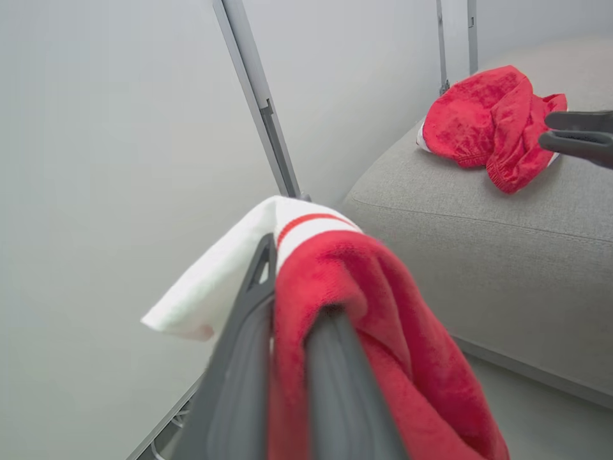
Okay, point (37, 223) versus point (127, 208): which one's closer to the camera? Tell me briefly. Looking at point (37, 223) and point (127, 208), what sits nearer the lens is point (37, 223).
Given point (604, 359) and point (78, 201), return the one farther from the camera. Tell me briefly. Given point (604, 359) and point (78, 201), the farther one from the lens is point (78, 201).
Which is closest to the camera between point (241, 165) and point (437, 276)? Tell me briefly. Between point (241, 165) and point (437, 276), the lens is nearest to point (437, 276).
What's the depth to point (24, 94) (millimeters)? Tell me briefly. The distance between the lens and point (24, 94) is 367 mm.
